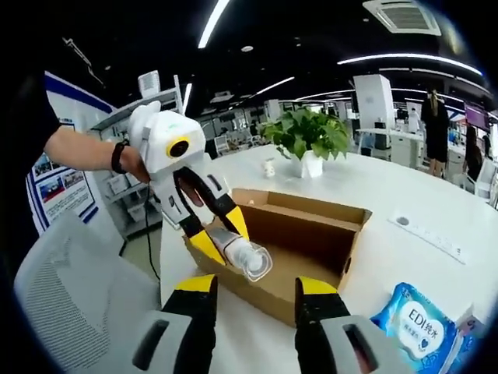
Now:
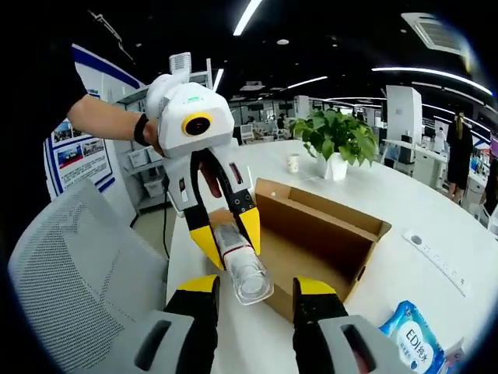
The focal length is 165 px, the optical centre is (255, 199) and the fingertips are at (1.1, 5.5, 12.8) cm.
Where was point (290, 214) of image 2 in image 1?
[270, 219]
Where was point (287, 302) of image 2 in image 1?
[282, 305]
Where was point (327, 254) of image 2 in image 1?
[312, 252]
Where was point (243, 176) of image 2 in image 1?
[222, 184]
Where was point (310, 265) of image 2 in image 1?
[297, 265]
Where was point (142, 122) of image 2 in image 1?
[118, 151]
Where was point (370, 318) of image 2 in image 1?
[367, 306]
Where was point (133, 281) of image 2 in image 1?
[128, 306]
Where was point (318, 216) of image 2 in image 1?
[298, 217]
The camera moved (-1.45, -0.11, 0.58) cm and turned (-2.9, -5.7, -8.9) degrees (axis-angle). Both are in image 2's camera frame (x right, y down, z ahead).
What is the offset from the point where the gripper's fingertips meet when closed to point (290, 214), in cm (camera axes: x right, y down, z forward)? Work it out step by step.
Match in image 1: (270, 219)
Lens distortion: small
Corrected for the turn = (270, 219) rotated by (2.9, 5.7, 8.9) degrees = (284, 214)
Parallax in x = 284 − 290 = -6 px, too small to triangulate
Depth by eye ≈ 34.2 cm
Right of the camera = (x − centre x) × depth / focal length = (290 − 255) × 34.2 / 165 = 7.3 cm
Down from the camera = (y − centre y) × depth / focal length = (214 − 199) × 34.2 / 165 = 3.1 cm
From the fingertips = (right, down, depth) − fingertips = (7.3, 3.1, 34.2) − (1.1, 5.5, 12.8) = (6.2, -2.4, 21.4) cm
Between the fingers? no
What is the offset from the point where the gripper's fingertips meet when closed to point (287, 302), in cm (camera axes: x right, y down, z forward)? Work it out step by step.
Match in image 1: (282, 305)
Lens distortion: too large to triangulate
Depth by eye ≈ 18.0 cm
Right of the camera ≈ 4.1 cm
Down from the camera ≈ 13.3 cm
From the fingertips = (right, down, depth) − fingertips = (4.1, 13.3, 18.0) − (1.1, 5.5, 12.8) = (3.0, 7.8, 5.2) cm
Between the fingers? no
